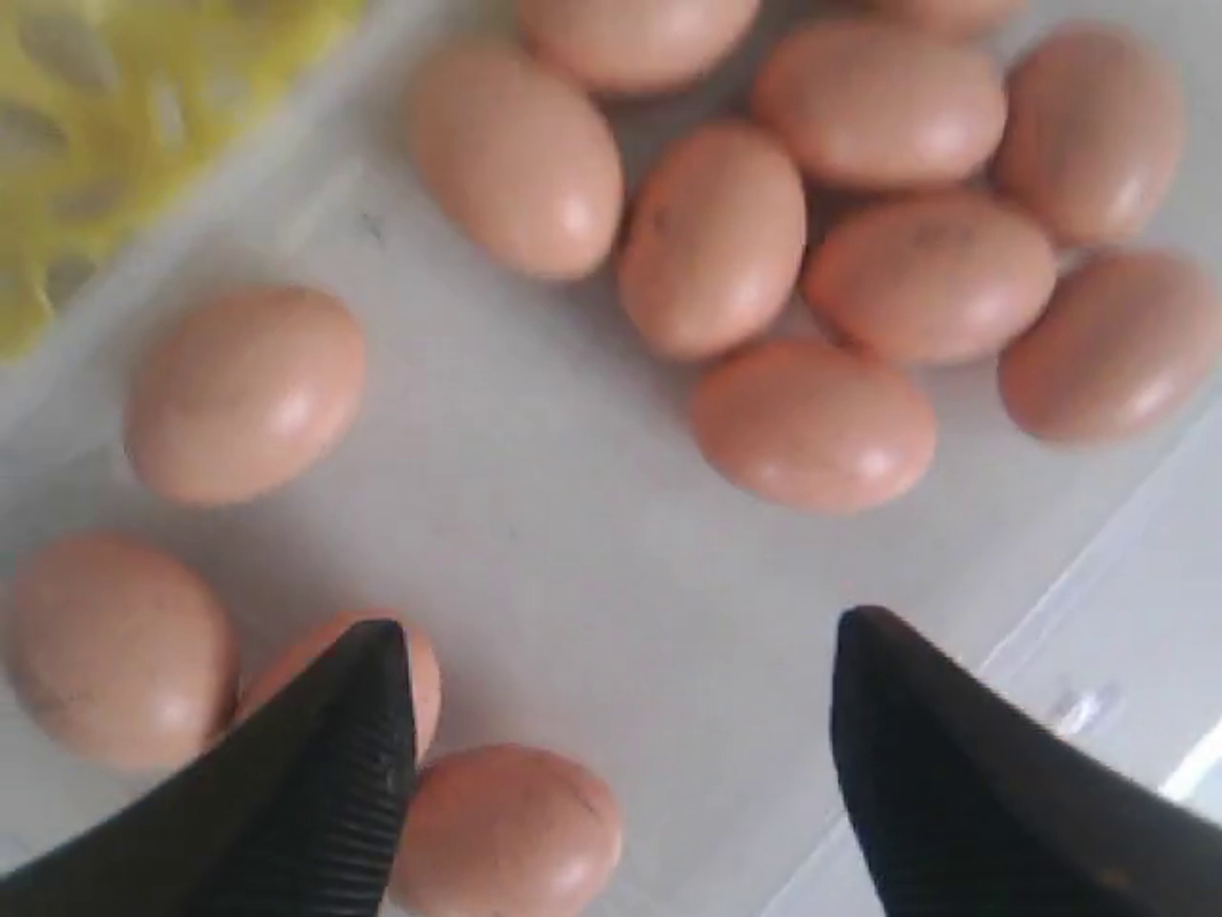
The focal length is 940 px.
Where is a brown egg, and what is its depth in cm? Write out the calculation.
Position in the image: (121, 639)
Edge pixels: (117, 766), (128, 539)
Size in the image = sqrt((128 - 117)**2 + (766 - 539)**2) = 227 px
Physical size ~ 5.0 cm
Distance = focal length * physical size / size in the image = 940 * 5.0 / 227 = 20.7 cm
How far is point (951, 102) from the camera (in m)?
0.207
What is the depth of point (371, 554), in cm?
24.3
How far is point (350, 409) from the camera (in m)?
0.211
